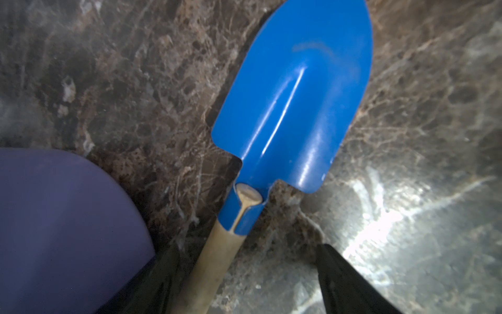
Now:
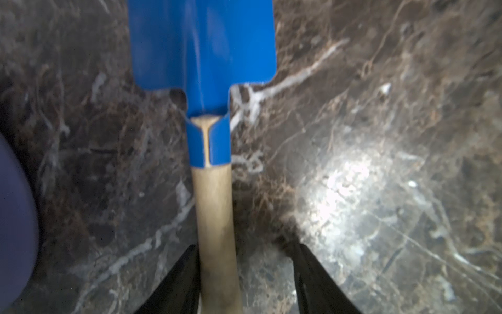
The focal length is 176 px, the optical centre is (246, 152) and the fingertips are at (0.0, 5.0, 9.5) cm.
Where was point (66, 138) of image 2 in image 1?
[195, 227]
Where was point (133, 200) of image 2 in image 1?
[249, 290]
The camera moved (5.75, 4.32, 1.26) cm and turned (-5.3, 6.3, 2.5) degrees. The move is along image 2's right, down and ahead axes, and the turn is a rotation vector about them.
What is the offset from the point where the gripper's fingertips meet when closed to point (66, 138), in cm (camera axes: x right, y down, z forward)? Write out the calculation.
Same point in image 1: (195, 227)
Lens distortion: small
Corrected for the turn = (195, 227) rotated by (5.3, -6.3, -2.5) degrees = (179, 213)
Disparity in x = 179 - 66 = 113 px
Pixels from centre = 179 - 246 = -67 px
Depth = (focal length * move right - pixels from centre * move ahead) / disparity = (176 * 5.75 - (-67) * 1.26) / 113 = (1012 - (-84.42)) / 113 = 1096.42 / 113 = 9.7 cm
Right of the camera = (x - centre x) * depth / focal length = (66 - 246) * 9.7 / 176 = -9.9 cm
Down from the camera = (y - centre y) * depth / focal length = (138 - 152) * 9.7 / 176 = -0.8 cm
From the fingertips = (right, down, depth) - fingertips = (-9.9, -0.8, 9.7) - (0.0, 5.0, 9.5) = (-9.9, -5.8, 0.2) cm
Between the fingers? no
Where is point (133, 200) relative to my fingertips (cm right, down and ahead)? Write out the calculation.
Same point in image 1: (249, 290)
Lens distortion: small
Corrected for the turn = (249, 290) rotated by (5.3, -6.3, -2.5) degrees = (235, 266)
Disparity in x = 235 - 133 = 102 px
Pixels from centre = 235 - 246 = -11 px
Depth = (focal length * move right - pixels from centre * move ahead) / disparity = (176 * 5.75 - (-11) * 1.26) / 102 = (1012 - (-13.86)) / 102 = 1025.86 / 102 = 10.1 cm
Right of the camera = (x - centre x) * depth / focal length = (133 - 246) * 10.1 / 176 = -6.5 cm
Down from the camera = (y - centre y) * depth / focal length = (200 - 152) * 10.1 / 176 = 2.8 cm
From the fingertips = (right, down, depth) - fingertips = (-6.5, 2.8, 10.1) - (0.0, 5.0, 9.5) = (-6.5, -2.2, 0.6) cm
Between the fingers? no
